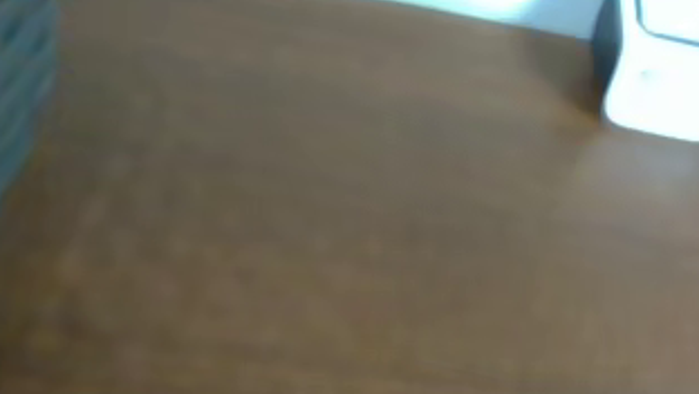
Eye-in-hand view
How far does the spot at [693, 301] lie from the point of view of this shot? ~399 mm
What's the depth to the spot at [66, 254]? ~349 mm
Is the spot at [23, 245] more in the foreground than the spot at [603, 224]? yes
Is the camera more than 650 mm away from the spot at [554, 381]? no
In this picture, how far from the camera is the spot at [63, 189]? ~382 mm
How far is the spot at [63, 189] away from the spot at [603, 224]? ~308 mm
